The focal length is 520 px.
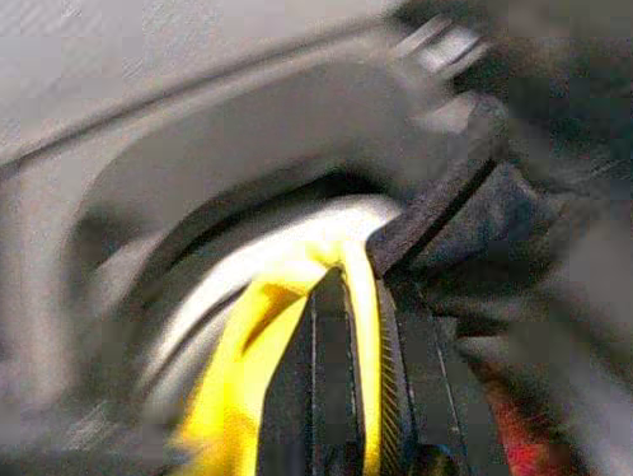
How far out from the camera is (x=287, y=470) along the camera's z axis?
0.220 feet

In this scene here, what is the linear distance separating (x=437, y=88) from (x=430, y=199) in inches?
10.09

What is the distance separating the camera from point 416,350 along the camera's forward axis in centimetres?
7.9

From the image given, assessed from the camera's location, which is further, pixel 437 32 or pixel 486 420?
pixel 437 32

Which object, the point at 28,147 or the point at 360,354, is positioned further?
the point at 28,147

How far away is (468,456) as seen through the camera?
0.07 metres

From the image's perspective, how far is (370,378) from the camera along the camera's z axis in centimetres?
8.0

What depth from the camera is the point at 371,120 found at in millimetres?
335

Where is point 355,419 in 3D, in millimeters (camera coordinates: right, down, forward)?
(5, 25, 72)

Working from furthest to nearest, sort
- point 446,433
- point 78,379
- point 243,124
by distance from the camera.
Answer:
point 243,124 → point 78,379 → point 446,433

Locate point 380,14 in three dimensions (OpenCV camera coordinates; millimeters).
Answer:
(42, -145, 330)

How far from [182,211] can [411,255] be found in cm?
21.9

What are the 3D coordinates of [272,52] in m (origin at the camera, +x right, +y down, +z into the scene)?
(-0.027, -0.113, 0.308)

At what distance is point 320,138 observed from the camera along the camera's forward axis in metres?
0.33

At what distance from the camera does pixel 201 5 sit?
0.26 m

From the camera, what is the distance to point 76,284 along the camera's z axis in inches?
9.40

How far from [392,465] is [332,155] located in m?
0.28

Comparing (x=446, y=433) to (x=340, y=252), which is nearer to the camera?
(x=446, y=433)

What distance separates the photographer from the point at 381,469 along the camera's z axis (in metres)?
0.08

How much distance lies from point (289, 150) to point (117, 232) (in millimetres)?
118

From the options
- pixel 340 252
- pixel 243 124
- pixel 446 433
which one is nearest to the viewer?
pixel 446 433

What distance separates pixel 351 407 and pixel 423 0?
0.32 metres
